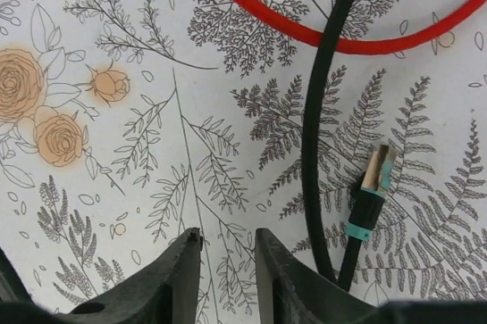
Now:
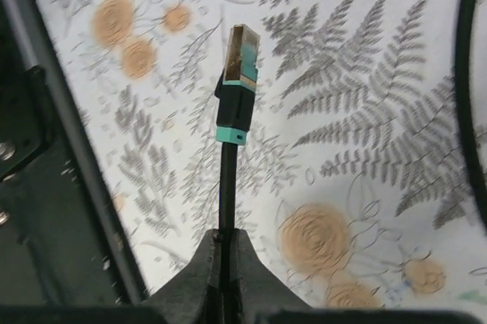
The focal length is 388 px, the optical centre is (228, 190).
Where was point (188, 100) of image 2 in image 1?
[144, 197]
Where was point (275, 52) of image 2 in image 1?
[254, 134]
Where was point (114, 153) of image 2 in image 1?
[45, 269]
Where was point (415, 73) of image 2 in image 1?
[425, 163]
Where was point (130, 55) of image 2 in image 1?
[48, 134]
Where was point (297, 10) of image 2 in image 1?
[276, 81]
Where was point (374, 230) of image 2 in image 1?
out of view
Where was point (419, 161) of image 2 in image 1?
[438, 264]
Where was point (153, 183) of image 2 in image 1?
hidden
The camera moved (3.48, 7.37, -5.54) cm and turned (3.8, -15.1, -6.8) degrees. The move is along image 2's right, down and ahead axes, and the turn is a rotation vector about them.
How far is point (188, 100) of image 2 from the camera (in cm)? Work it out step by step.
Match in image 1: (144, 197)
Lens distortion: small
Corrected for the turn = (144, 197) rotated by (-3.8, 15.1, 6.8) degrees = (246, 219)
Shift in y = 219 - 100 = 119 px
Pixels from centre = 219 - 190 = 29 px
Depth = (focal length * move down - pixels from centre * move ahead) / shift = (388 * 7.37 - 29 * (-5.54)) / 119 = (2859.56 - (-160.66)) / 119 = 3020.22 / 119 = 25.4 cm
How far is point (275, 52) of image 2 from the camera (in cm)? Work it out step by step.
Match in image 1: (254, 134)
Lens distortion: small
Corrected for the turn = (254, 134) rotated by (-3.8, 15.1, 6.8) degrees = (366, 168)
Shift in y = 168 - 52 = 116 px
Pixels from centre = 168 - 190 = -22 px
Depth = (focal length * move down - pixels from centre * move ahead) / shift = (388 * 7.37 - (-22) * (-5.54)) / 116 = (2859.56 - 121.88) / 116 = 2737.68 / 116 = 23.6 cm
